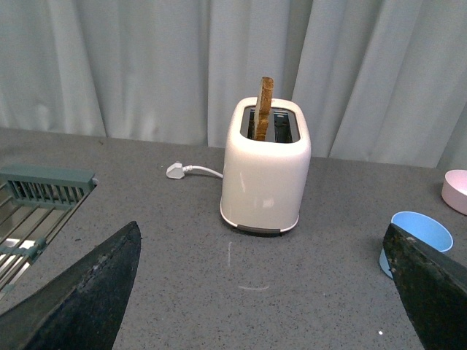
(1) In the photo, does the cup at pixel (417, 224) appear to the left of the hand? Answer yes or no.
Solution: No
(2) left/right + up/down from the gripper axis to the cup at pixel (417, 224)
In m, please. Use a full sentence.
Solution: To center the cup at pixel (417, 224) on the tool axis, the gripper moves 0.264 m right and 0.205 m down.
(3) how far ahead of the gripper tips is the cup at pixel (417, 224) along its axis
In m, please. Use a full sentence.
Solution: The axial distance from the jaws to the cup at pixel (417, 224) is 0.258 m.
